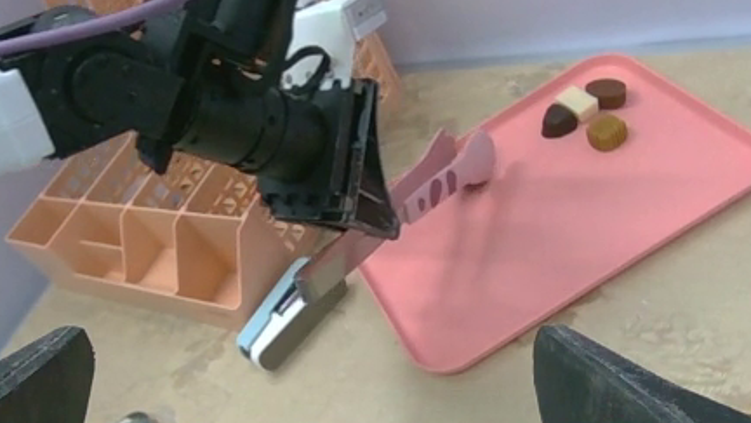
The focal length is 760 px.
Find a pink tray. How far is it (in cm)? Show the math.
Location: (527, 241)
Endpoints: (381, 304), (702, 103)
Apparent size = √((702 − 381)² + (304 − 103)²) = 379 px
True size ≈ 30.5 cm
Distance from the camera = focal length × true size ÷ apparent size = 760 × 30.5 ÷ 379 = 61.2 cm
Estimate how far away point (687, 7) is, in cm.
65.8
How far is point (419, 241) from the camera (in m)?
0.66
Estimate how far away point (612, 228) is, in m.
0.57
